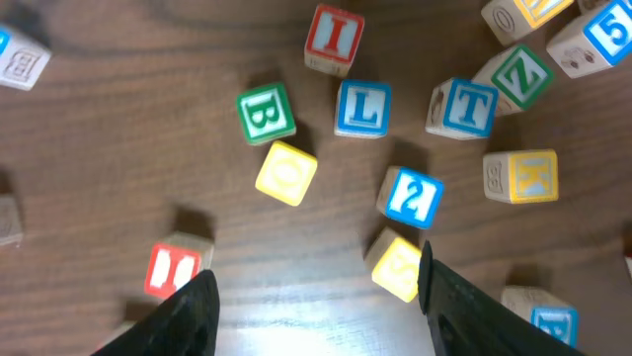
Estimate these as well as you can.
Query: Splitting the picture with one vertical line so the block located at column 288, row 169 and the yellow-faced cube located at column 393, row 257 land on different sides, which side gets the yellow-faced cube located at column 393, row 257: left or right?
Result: right
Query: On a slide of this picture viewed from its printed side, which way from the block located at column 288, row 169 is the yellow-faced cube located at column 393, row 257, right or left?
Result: right
